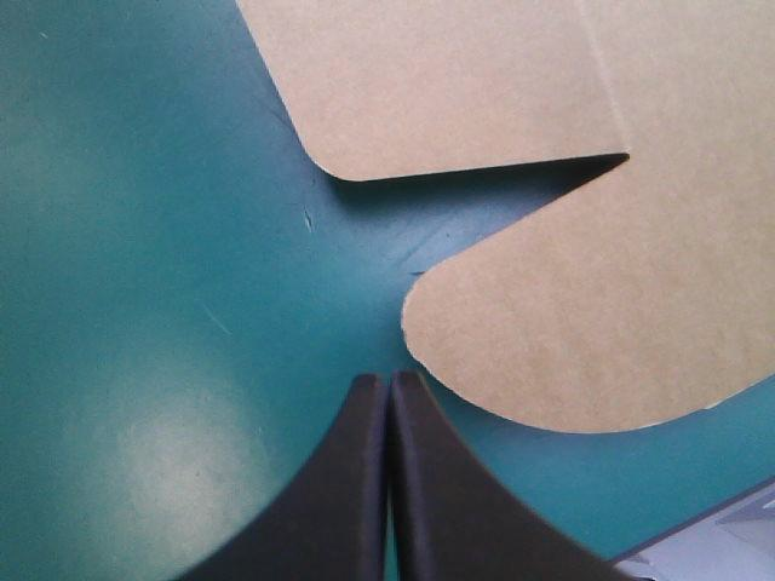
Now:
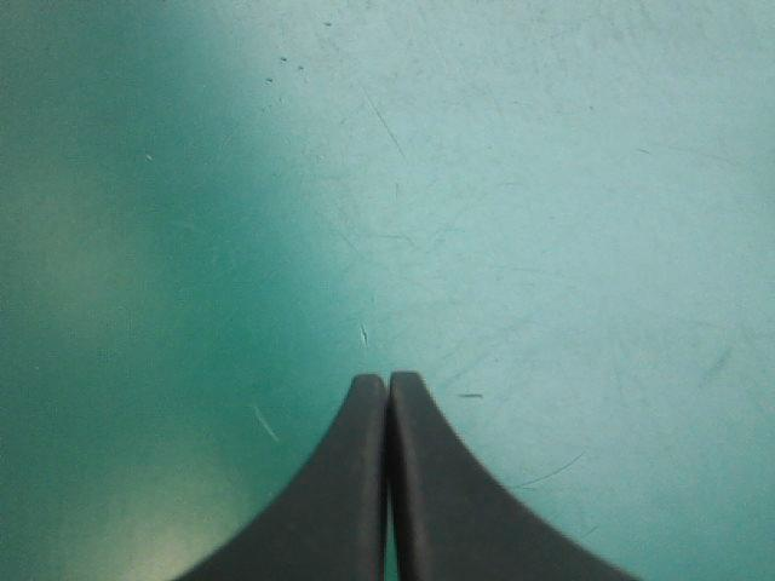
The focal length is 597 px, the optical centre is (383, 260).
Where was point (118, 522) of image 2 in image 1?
[75, 425]
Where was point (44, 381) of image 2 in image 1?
out of view
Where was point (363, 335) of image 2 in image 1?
[308, 220]
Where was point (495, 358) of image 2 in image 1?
[447, 233]
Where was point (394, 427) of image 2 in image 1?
on the gripper
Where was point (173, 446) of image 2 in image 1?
[121, 347]
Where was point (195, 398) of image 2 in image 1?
[137, 299]
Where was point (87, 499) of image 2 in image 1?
[40, 406]
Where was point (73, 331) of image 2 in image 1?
out of view
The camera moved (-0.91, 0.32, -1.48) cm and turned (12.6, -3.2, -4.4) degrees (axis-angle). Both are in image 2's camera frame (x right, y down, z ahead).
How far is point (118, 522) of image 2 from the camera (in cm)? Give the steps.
Same point in image 1: (75, 425)
Lens distortion: small
Without the rotation = (75, 425) rotated by (-12.6, 3.2, 4.4) degrees = (75, 545)
Shift in x = 75 - 118 = -43 px
Pixels from centre = 75 - 383 = -308 px
Depth = (focal length * move right - pixels from centre * move ahead) / shift = (597 * (-0.91) - (-308) * (-1.48)) / (-43) = (-543.27 - 455.84) / (-43) = -999.11 / (-43) = 23.2 cm
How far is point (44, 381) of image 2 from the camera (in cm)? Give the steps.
Same point in image 1: out of view, so can't triangulate
Depth ~ 26.0 cm
